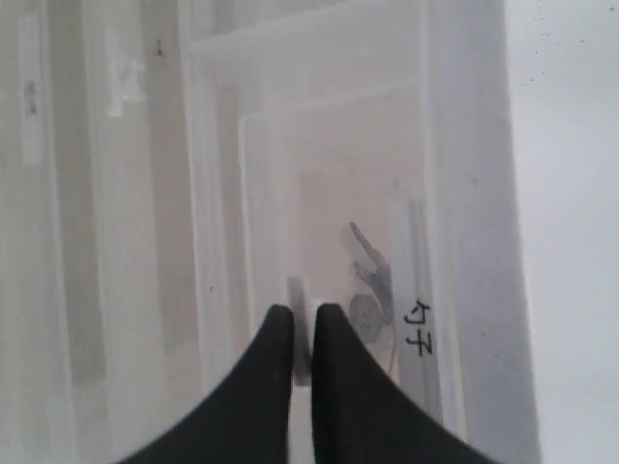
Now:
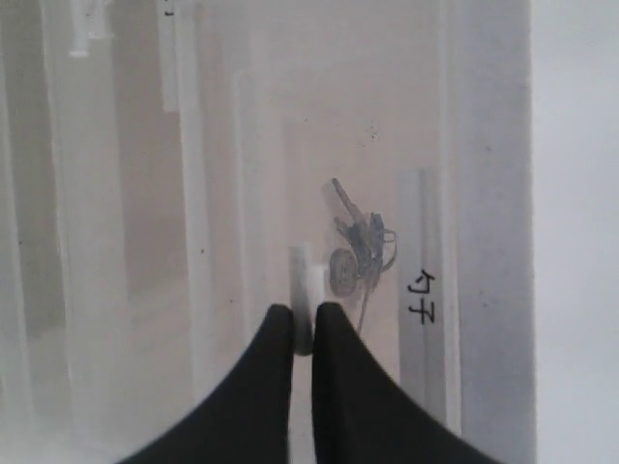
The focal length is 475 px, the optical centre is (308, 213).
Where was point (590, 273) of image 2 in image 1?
out of view
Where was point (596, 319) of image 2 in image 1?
out of view
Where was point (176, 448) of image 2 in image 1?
on the gripper
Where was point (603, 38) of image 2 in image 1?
out of view
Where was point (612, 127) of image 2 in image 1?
out of view
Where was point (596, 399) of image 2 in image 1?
out of view
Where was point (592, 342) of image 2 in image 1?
out of view
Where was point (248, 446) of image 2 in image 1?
on the gripper
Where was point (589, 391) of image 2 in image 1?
out of view
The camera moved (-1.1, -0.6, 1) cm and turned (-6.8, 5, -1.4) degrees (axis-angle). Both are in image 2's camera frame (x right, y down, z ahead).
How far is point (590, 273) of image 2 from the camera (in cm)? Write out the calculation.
Same point in image 1: out of view, so can't triangulate
Depth ≈ 50.3 cm
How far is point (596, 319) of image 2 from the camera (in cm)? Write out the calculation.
Same point in image 1: out of view, so can't triangulate
Depth ≈ 50.8 cm
